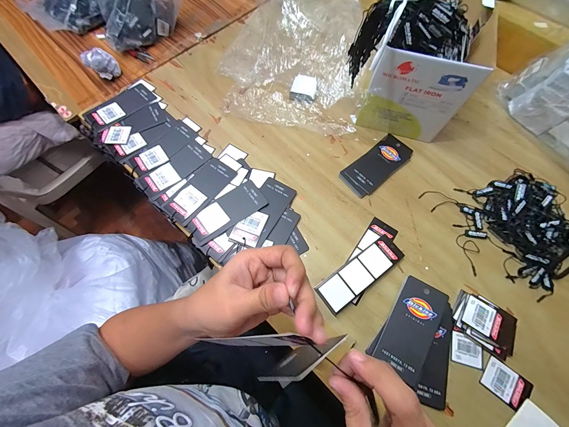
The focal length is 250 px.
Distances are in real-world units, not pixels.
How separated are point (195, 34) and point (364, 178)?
44.7 centimetres

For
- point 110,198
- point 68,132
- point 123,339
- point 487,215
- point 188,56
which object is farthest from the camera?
point 110,198

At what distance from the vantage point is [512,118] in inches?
16.80

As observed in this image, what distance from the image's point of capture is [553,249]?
33.7cm

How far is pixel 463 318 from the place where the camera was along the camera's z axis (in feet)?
0.982

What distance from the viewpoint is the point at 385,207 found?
0.365 m

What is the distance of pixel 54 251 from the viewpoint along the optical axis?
785mm

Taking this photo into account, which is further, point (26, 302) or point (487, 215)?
point (26, 302)

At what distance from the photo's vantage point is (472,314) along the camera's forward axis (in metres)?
0.299

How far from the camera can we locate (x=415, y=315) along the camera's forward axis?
0.954 feet

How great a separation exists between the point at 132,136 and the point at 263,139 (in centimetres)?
20.5

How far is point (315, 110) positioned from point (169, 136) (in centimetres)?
24.0

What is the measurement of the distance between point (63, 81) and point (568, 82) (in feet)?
2.667

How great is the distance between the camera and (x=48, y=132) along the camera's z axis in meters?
0.789

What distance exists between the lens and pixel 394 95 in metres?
0.349

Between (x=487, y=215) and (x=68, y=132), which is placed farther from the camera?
(x=68, y=132)

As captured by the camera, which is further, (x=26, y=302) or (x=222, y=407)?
(x=26, y=302)

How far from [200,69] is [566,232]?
62.3 cm

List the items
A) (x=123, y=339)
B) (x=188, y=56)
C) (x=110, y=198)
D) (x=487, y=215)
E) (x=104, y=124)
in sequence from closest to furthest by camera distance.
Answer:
(x=123, y=339), (x=487, y=215), (x=104, y=124), (x=188, y=56), (x=110, y=198)

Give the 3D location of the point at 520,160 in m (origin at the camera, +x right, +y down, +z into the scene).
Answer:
(0.376, -0.084, 0.397)

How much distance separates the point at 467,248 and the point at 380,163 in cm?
16.9

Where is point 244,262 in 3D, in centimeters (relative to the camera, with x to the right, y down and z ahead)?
(-3.0, 3.7, 19.1)

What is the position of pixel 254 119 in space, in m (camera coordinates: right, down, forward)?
(-0.050, -0.158, 0.418)
